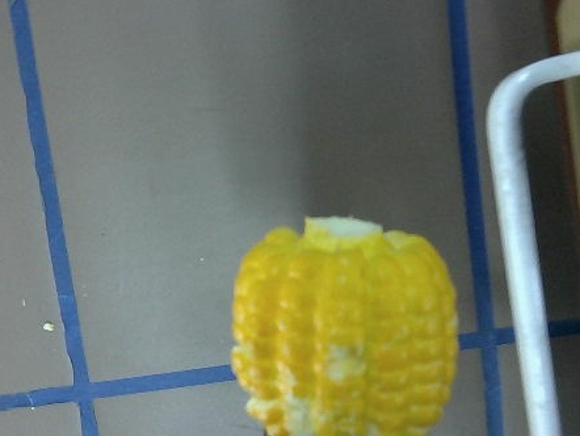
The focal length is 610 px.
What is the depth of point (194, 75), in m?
0.345
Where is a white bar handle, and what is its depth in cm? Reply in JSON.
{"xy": [512, 187], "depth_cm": 20.4}
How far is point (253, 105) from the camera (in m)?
0.348
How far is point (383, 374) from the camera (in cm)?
11.5
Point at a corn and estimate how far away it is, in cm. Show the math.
Location: (345, 355)
Edge pixels: (235, 372), (454, 372)
Apparent size = 454 - 235 = 219 px
Physical size ~ 4.4 cm
Depth = focal length * physical size / apparent size = 610 * 4.4 / 219 = 12.3 cm
